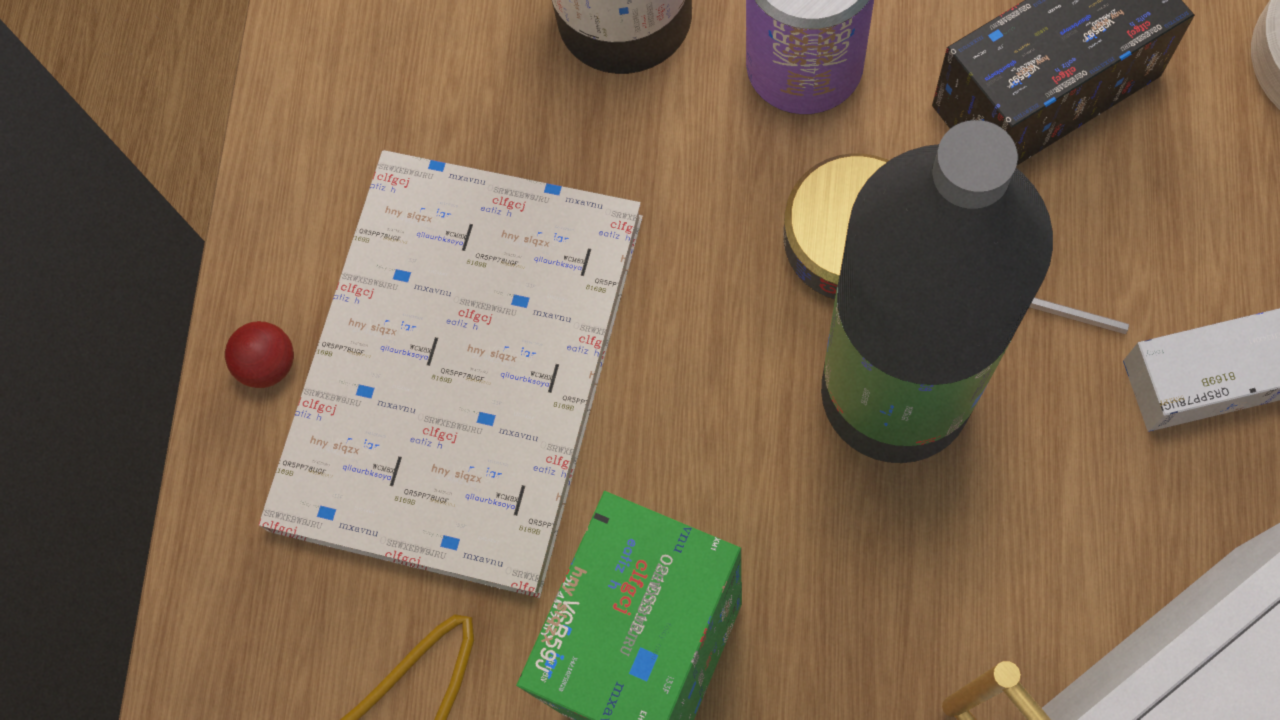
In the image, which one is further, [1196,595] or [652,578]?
[1196,595]

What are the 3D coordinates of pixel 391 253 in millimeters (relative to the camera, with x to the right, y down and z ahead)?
(-150, -64, 874)

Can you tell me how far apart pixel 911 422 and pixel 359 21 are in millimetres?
458

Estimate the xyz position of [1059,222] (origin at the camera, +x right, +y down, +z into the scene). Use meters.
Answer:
(0.253, -0.083, 0.873)

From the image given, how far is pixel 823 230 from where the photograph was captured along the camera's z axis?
2.771 feet

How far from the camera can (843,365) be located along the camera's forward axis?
73.7 cm

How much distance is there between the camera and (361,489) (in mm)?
830

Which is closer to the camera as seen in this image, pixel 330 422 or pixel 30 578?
pixel 330 422

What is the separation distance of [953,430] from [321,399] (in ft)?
1.191

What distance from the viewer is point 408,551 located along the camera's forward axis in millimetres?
817

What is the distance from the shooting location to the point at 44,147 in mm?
1235

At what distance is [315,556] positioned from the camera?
33.13 inches

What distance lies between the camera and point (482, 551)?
81.4 cm

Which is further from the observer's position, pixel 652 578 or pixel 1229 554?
pixel 1229 554

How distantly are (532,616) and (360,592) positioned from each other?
0.331 ft

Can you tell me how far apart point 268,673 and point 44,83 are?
0.650 m

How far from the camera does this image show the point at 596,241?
868 millimetres
